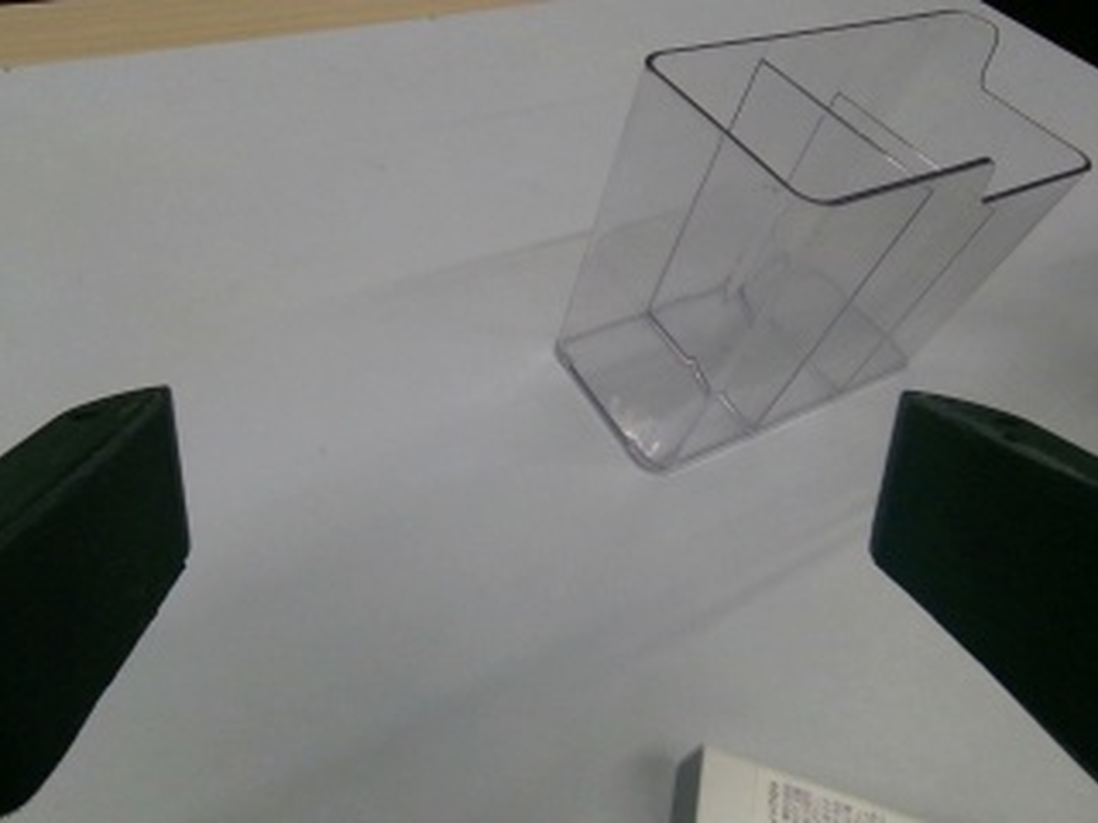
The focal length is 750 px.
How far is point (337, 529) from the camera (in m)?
0.203
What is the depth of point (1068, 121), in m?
0.425
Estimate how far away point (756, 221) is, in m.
0.163
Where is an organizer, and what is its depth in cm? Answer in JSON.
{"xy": [790, 262], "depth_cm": 16.2}
